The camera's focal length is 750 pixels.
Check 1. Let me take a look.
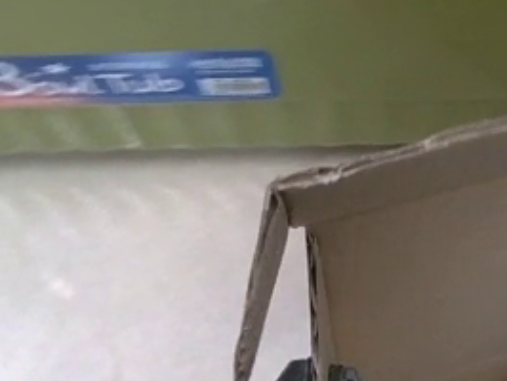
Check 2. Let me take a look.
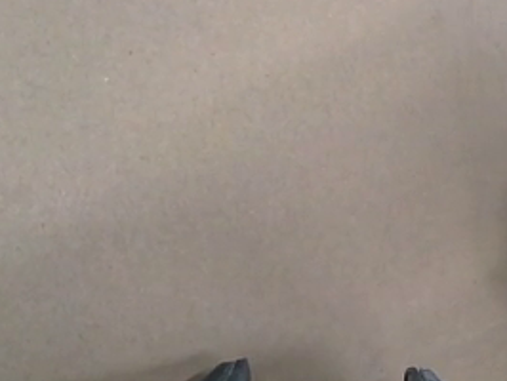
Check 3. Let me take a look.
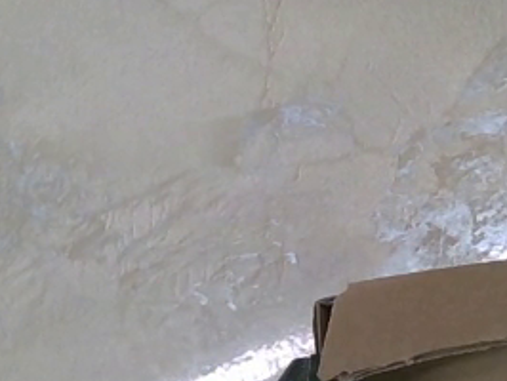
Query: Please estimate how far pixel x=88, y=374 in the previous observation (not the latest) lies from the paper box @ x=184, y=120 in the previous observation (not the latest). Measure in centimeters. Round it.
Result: 5
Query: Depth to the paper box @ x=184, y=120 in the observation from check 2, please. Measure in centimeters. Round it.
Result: 16
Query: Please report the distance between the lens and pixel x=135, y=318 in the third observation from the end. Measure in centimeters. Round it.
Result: 28
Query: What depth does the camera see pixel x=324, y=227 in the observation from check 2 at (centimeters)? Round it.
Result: 17
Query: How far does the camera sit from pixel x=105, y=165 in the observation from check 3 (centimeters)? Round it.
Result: 33
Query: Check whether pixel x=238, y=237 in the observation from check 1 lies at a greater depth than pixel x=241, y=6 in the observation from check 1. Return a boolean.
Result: True
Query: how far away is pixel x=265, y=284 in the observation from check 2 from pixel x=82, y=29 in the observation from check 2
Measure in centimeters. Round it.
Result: 6
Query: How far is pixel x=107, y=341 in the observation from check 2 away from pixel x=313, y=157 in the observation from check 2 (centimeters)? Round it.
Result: 6
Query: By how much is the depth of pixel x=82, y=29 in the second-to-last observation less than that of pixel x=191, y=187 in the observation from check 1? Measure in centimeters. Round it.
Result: 14
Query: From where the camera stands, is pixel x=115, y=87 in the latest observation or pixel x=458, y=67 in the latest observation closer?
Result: pixel x=458, y=67 in the latest observation
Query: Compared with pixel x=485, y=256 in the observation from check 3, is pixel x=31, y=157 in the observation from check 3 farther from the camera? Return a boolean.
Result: True
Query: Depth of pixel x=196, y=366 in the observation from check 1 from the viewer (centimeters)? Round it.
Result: 27
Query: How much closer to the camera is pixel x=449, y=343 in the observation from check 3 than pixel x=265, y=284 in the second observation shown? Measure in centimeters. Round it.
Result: 3
